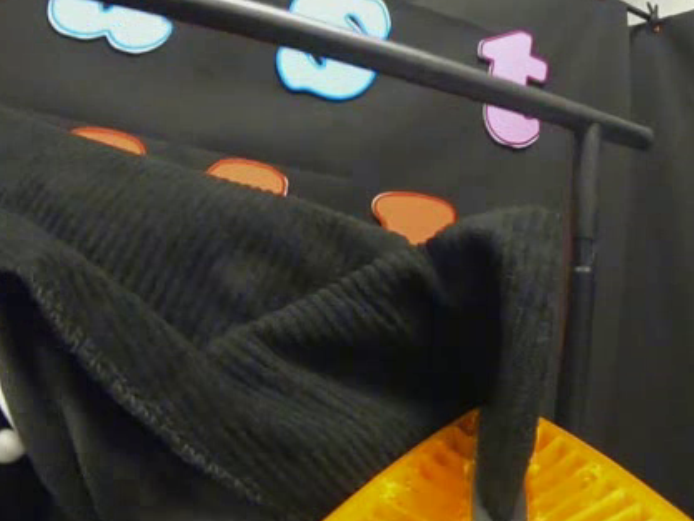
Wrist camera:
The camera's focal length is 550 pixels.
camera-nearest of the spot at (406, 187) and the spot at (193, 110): the spot at (193, 110)
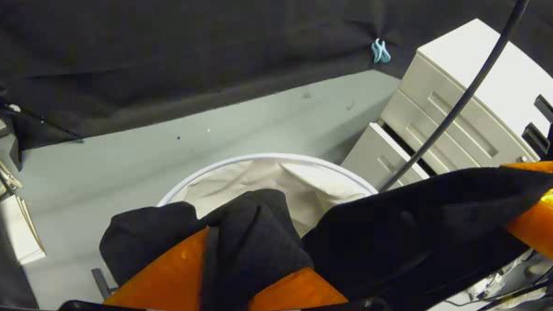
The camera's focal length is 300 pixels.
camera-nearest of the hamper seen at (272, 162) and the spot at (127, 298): the spot at (127, 298)
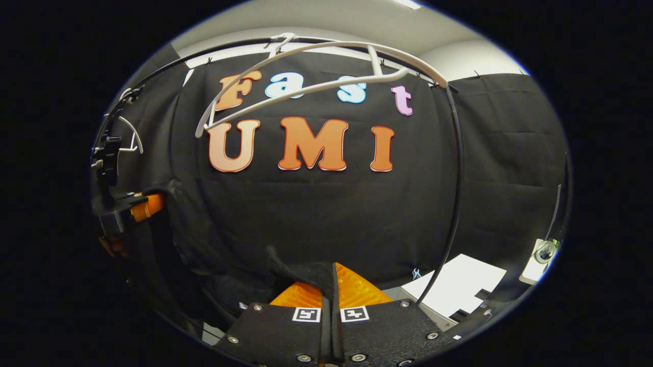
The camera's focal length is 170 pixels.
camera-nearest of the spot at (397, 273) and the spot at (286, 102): the spot at (286, 102)
